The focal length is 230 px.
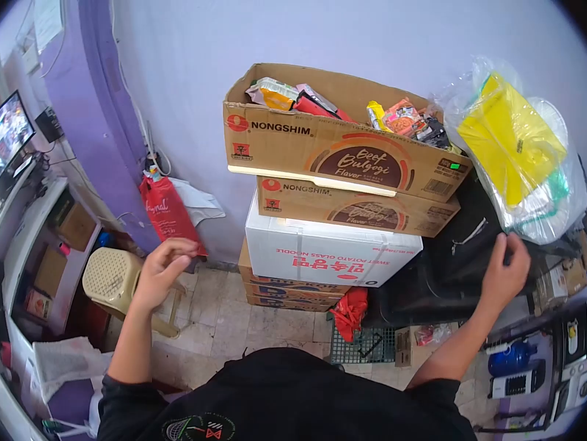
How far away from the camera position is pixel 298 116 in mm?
341

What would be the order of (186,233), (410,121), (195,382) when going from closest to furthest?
(410,121) < (186,233) < (195,382)

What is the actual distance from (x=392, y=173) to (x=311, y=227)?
9.62 inches

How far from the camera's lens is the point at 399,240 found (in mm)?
582

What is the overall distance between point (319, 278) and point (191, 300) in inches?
38.93

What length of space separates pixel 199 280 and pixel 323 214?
118.3 cm

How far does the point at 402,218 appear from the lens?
540 millimetres

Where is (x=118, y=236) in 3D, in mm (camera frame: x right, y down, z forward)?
(-1275, 110, 1280)

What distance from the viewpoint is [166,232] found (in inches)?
35.04

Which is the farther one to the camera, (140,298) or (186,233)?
(186,233)

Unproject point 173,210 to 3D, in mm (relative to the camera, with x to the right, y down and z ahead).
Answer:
(-481, -43, 818)

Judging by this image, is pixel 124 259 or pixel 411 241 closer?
pixel 411 241

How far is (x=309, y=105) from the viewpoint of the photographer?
1.227ft

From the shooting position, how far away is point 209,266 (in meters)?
1.455

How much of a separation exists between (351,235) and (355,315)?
542 millimetres

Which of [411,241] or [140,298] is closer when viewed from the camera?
[140,298]

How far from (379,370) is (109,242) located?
1960mm

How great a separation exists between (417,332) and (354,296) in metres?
0.419

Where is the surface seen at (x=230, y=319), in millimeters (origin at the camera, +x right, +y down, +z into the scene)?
(-389, 616, 1278)

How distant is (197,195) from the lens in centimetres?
91.4

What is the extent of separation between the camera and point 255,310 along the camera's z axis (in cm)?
132.9

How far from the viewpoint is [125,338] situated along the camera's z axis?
9.90 inches

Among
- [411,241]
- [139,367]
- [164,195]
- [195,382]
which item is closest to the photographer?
[139,367]
